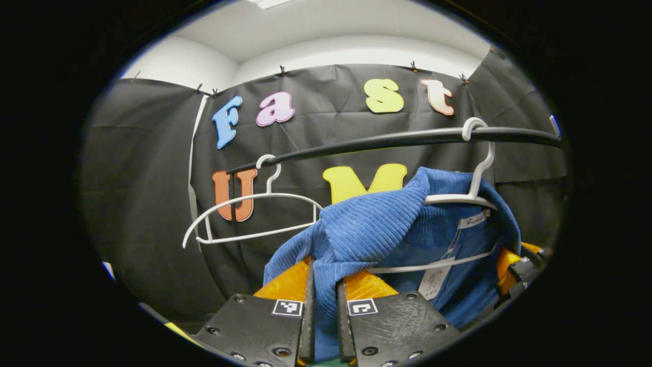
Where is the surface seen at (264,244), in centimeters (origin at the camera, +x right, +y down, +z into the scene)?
(-27.9, 31.1, 68.7)

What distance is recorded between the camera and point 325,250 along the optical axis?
11.6 cm

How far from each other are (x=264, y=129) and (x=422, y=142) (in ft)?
2.37

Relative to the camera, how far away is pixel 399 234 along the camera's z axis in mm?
105

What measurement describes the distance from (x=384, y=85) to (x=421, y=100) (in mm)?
197

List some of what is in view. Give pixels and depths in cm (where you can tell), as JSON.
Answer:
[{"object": "white hanger", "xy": [471, 196]}, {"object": "dark rail", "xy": [387, 138], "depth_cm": 16.0}, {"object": "blue ribbed garment", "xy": [367, 224], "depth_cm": 10.9}]

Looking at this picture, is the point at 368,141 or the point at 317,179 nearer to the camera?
the point at 368,141

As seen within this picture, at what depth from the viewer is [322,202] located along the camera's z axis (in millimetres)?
666

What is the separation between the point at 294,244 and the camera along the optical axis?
13.1cm

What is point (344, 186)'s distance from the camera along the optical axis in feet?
2.11

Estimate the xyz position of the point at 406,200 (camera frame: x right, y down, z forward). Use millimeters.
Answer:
(66, 13, 117)

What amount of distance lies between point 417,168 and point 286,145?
0.58 meters

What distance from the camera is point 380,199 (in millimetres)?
124

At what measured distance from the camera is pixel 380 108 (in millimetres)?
619

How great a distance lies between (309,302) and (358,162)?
618mm

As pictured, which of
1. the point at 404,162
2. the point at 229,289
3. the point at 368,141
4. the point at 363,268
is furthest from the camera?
the point at 229,289

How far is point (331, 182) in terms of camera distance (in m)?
0.65

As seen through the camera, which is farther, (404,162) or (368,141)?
(404,162)
